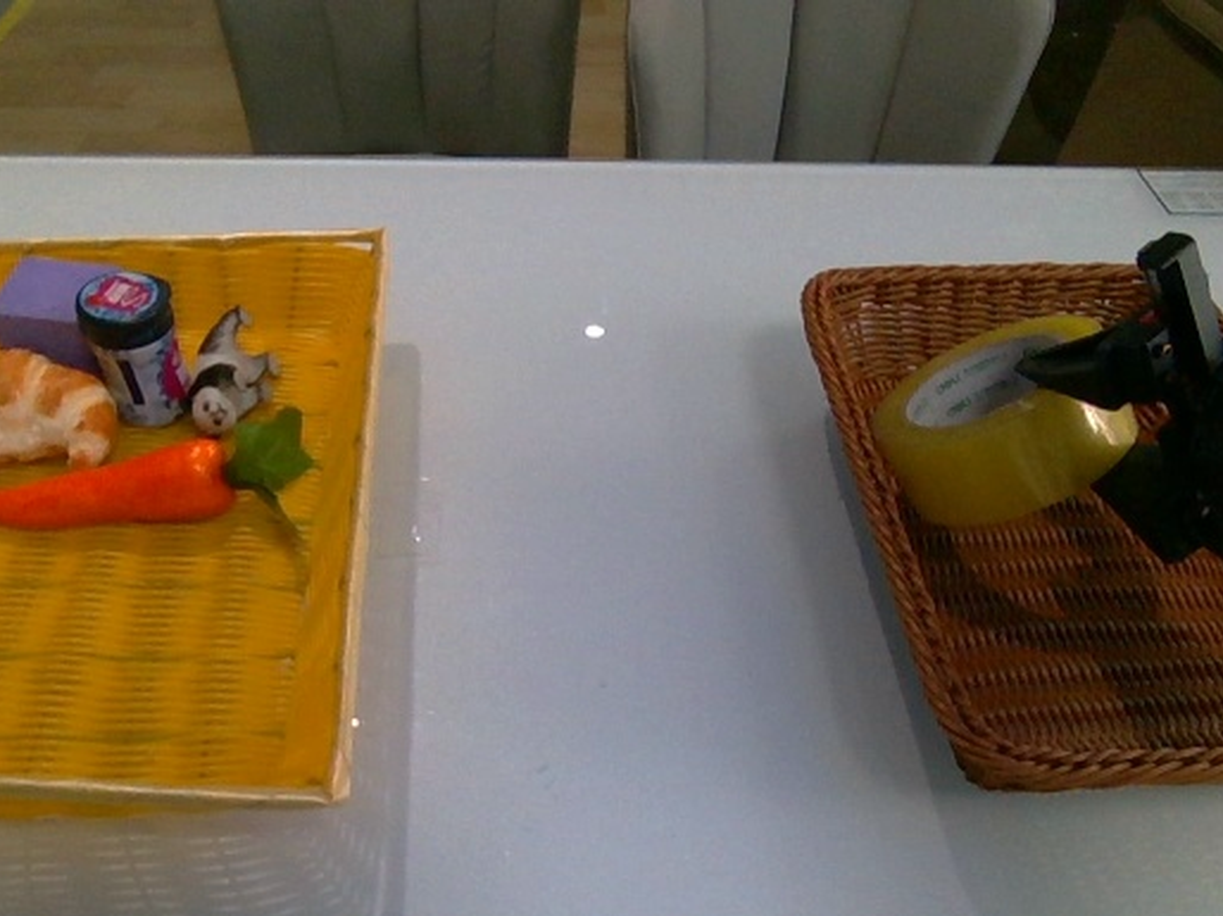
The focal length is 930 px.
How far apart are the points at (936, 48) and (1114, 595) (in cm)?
89.2
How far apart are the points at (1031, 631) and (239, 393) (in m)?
0.464
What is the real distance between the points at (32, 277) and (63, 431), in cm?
11.3
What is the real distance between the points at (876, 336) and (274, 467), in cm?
38.4
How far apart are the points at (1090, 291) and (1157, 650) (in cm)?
25.5
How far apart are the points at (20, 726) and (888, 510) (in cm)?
43.5
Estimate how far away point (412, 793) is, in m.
0.442
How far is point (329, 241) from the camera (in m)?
0.620
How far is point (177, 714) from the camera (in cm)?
45.2
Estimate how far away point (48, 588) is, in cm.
50.1
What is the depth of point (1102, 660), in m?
0.462
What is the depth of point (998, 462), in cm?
45.5
